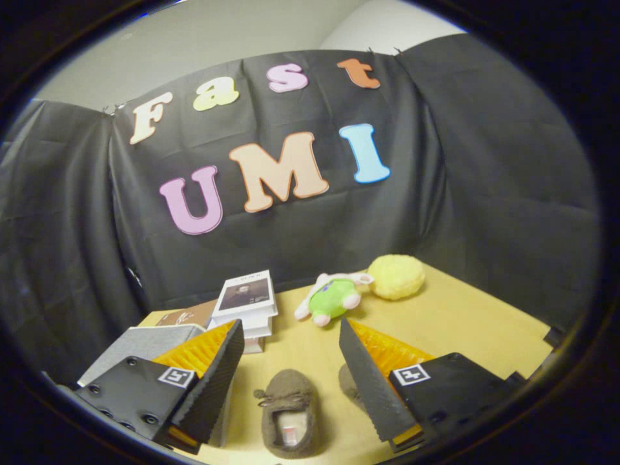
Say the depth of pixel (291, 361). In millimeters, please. 377 mm
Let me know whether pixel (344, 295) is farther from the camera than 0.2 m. Yes
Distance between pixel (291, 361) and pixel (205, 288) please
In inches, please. 28.1 in
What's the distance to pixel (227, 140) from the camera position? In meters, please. 0.804 m
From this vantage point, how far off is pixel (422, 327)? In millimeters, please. 391 mm
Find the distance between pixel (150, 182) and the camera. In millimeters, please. 799 mm
